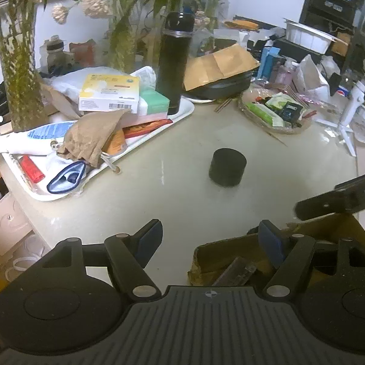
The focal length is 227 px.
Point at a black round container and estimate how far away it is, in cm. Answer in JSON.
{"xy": [227, 167], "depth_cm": 35.5}
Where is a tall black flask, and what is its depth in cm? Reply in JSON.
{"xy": [174, 60], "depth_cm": 43.4}
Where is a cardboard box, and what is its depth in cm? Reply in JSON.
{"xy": [222, 250], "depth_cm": 22.2}
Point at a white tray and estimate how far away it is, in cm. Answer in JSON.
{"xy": [186, 107], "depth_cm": 53.7}
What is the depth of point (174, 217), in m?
0.32
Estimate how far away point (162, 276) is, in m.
0.24
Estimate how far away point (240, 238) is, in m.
0.22
